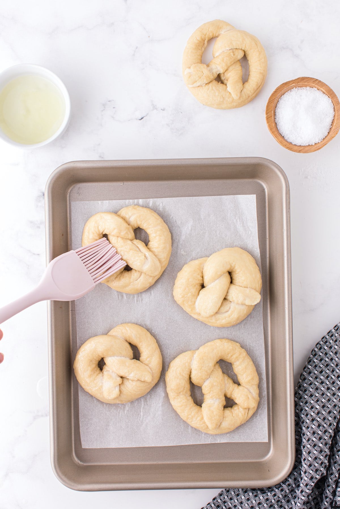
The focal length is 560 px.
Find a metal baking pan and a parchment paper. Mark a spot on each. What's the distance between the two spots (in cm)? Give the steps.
Metal baking pan: at (274, 328), depth ≈ 59.6 cm
Parchment paper: at (169, 323), depth ≈ 60.0 cm
Offset across the image ≈ 11.3 cm
Depth offset = 60.0 - 59.6 = 0.4 cm
Distance = √(offset across the image² + depth offset²) = √(11.3² + 0.4²) = 11.3 cm
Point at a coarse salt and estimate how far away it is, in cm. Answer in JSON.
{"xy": [304, 115], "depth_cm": 59.4}
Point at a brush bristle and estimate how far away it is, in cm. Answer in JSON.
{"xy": [100, 259], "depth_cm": 57.2}
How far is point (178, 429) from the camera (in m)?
0.594
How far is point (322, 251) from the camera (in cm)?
62.6
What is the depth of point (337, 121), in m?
0.592
